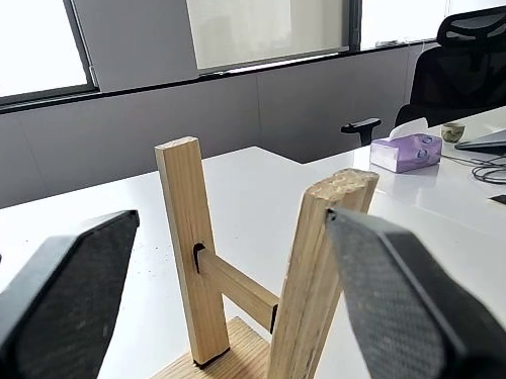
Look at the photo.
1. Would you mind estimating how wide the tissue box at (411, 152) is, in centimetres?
About 7.7cm.
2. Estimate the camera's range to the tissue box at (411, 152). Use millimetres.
About 688mm.
